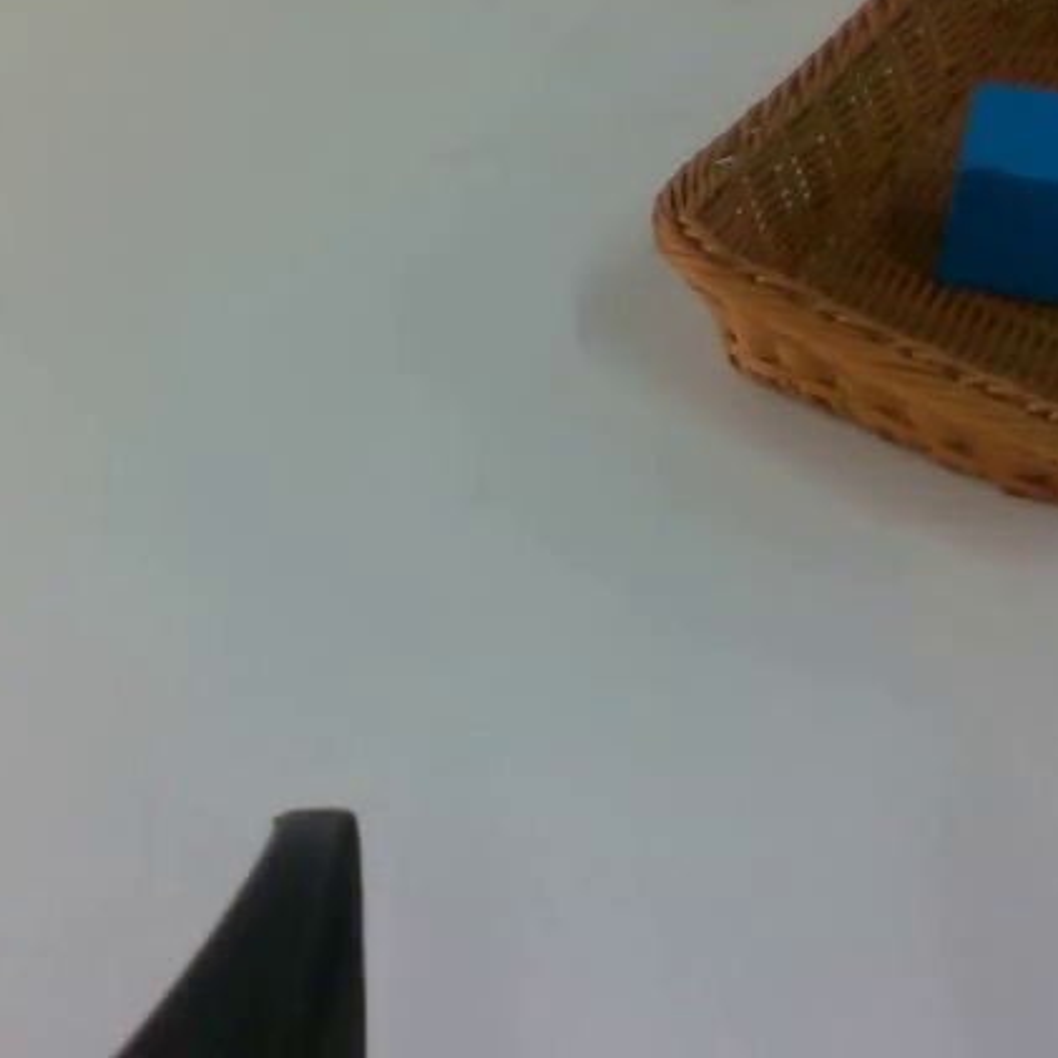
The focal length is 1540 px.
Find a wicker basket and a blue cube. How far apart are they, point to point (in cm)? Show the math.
Wicker basket: at (800, 222), depth ≈ 56.0 cm
Blue cube: at (1039, 179), depth ≈ 51.0 cm
Difference in the image plane ≈ 6.5 cm
Depth difference = 56.0 − 51.0 = 5.0 cm
Total distance = √(difference in the image plane² + depth difference²) = √(6.5² + 5.0²) = 8.2 cm
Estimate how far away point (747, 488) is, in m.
0.513
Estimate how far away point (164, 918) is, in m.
0.425
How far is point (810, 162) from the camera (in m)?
0.555
